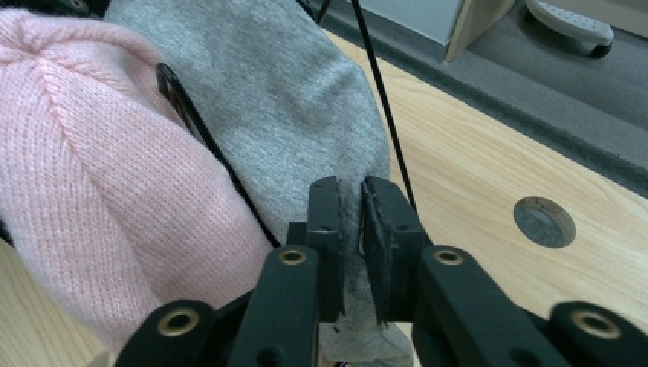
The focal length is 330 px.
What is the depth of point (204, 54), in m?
0.144
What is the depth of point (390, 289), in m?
0.079
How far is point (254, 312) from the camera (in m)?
0.055
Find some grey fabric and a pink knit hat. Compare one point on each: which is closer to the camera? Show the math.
Grey fabric: at (277, 87), depth ≈ 14.0 cm
Pink knit hat: at (127, 216), depth ≈ 9.5 cm
Compare the depths: 9.5 < 14.0
Answer: pink knit hat
